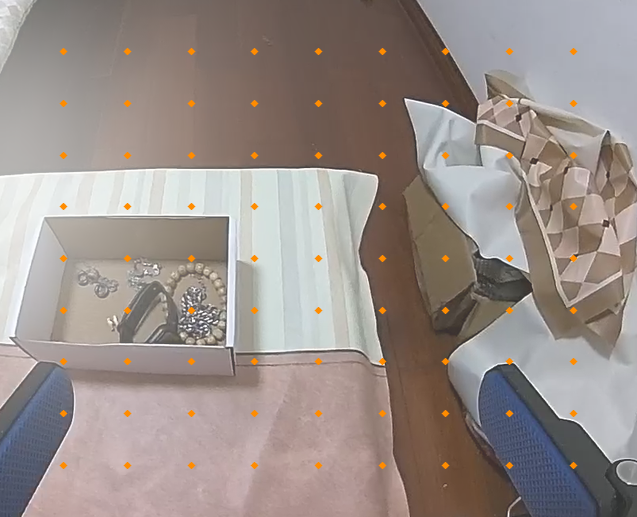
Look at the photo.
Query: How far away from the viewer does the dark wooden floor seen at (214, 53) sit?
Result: 1335 millimeters
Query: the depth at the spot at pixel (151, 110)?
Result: 1186 millimeters
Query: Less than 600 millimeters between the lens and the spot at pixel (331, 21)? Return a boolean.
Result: False
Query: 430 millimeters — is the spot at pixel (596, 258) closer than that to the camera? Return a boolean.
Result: False
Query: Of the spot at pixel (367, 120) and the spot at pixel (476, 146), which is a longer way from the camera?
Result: The spot at pixel (367, 120)
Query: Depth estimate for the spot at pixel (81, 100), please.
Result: 1179 millimeters
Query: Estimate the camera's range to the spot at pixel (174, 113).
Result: 1183 millimeters
